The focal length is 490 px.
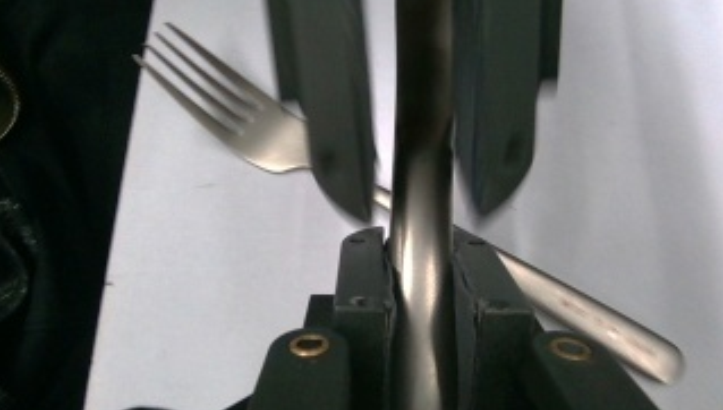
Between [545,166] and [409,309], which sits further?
[545,166]

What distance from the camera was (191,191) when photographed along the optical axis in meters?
0.169

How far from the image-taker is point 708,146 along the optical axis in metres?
0.164

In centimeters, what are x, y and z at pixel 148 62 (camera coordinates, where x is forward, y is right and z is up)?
(19.0, -8.1, 5.4)

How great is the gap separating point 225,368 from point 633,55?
176 mm

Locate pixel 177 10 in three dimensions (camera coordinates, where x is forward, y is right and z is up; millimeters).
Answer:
(197, -72, 76)

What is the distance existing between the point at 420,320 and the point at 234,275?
8.7cm

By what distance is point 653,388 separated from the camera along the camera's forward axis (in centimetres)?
13.9

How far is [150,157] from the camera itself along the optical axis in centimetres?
17.4

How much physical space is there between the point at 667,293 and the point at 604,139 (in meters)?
0.054

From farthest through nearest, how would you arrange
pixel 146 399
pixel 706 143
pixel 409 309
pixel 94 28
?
pixel 94 28
pixel 706 143
pixel 146 399
pixel 409 309

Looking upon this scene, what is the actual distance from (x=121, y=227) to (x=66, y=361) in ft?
0.353

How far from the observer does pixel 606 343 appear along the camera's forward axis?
0.142 metres

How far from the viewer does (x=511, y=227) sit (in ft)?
0.518

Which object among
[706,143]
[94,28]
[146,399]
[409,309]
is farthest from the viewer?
[94,28]

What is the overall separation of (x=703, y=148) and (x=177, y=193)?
178 millimetres

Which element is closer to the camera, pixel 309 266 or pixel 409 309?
pixel 409 309

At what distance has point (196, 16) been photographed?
0.195m

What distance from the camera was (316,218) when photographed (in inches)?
6.41

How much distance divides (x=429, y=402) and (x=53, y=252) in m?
0.215

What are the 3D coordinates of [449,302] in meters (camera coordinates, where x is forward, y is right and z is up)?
(0.089, 0.016, -0.018)

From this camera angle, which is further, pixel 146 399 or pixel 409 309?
pixel 146 399

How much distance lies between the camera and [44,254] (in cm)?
22.7
